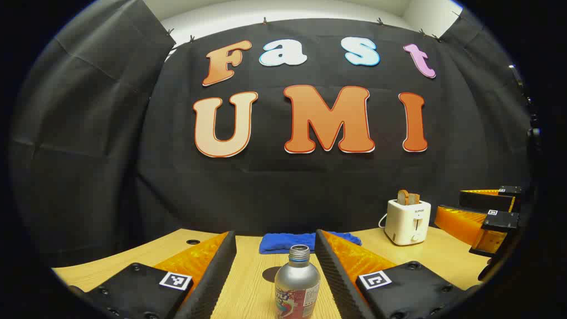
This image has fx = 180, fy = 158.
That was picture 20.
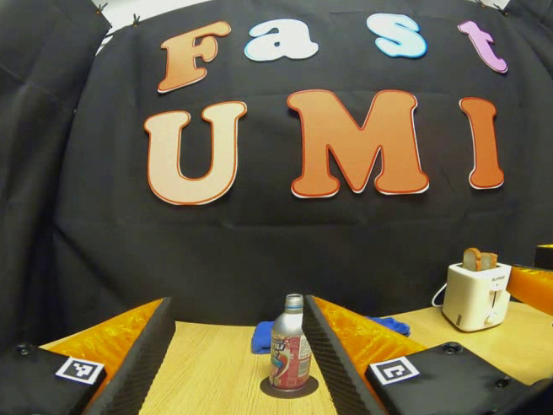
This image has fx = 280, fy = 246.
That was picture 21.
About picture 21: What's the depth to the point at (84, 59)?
80.6 cm.
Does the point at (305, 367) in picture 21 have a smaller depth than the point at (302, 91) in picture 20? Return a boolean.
True
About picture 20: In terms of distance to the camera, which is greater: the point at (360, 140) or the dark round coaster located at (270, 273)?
The point at (360, 140).
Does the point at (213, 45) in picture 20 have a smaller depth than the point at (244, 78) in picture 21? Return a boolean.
False
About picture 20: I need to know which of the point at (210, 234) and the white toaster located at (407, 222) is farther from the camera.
The point at (210, 234).
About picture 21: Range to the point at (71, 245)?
65.2 cm.
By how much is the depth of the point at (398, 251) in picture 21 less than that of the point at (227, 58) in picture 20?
17.5 cm.
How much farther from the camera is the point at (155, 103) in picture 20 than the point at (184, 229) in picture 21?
11.4 cm.
